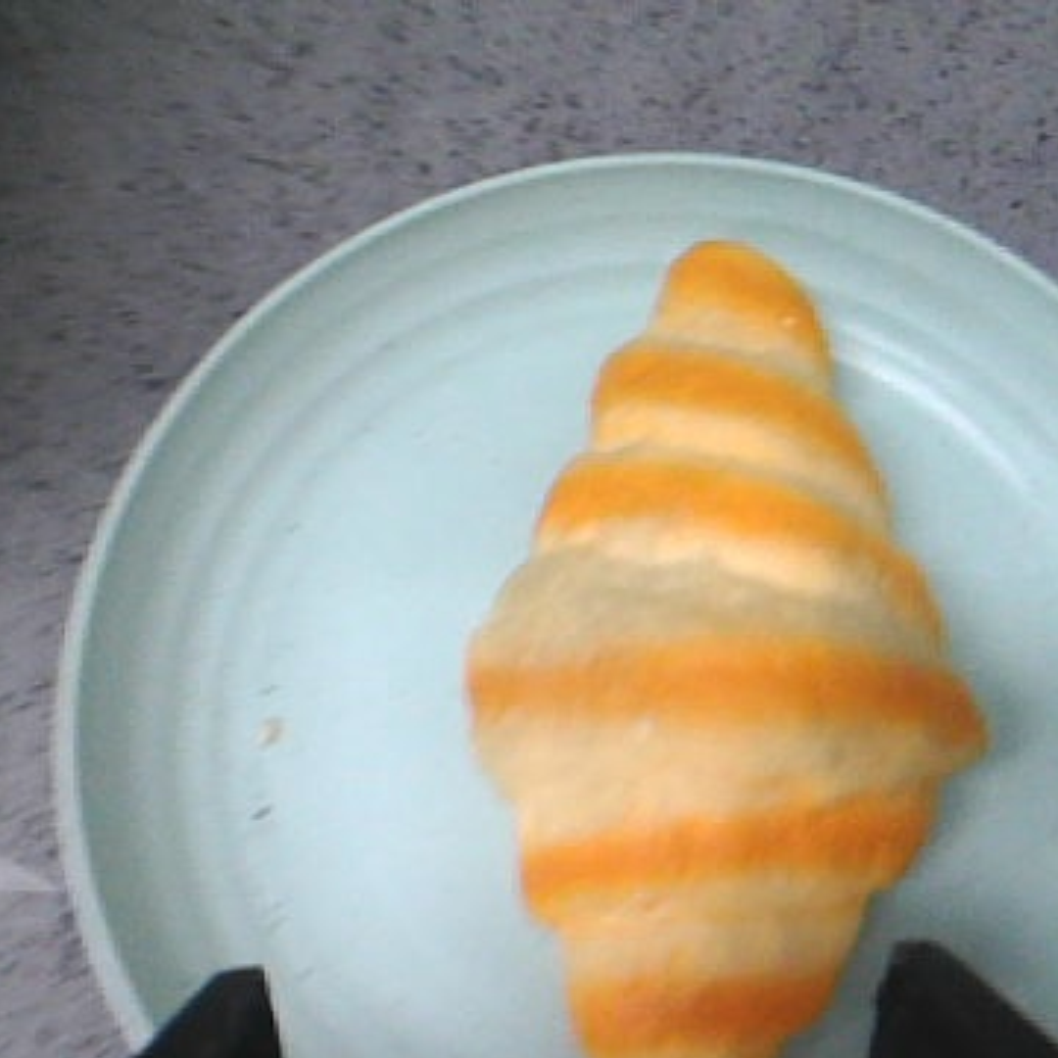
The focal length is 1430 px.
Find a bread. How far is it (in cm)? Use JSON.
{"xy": [724, 718], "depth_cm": 21.7}
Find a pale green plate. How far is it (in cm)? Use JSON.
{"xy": [277, 800], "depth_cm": 25.7}
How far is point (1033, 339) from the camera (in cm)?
27.1
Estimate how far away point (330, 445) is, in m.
0.28
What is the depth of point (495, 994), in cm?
25.0
